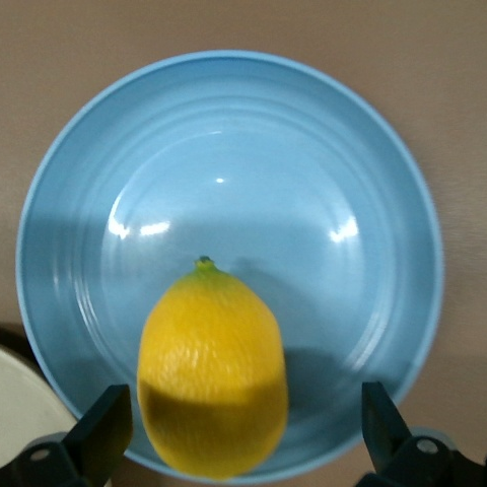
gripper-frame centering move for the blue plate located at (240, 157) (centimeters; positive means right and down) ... -0.5, -9.9
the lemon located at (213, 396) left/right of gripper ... left
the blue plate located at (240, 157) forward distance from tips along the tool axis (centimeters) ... 4.7
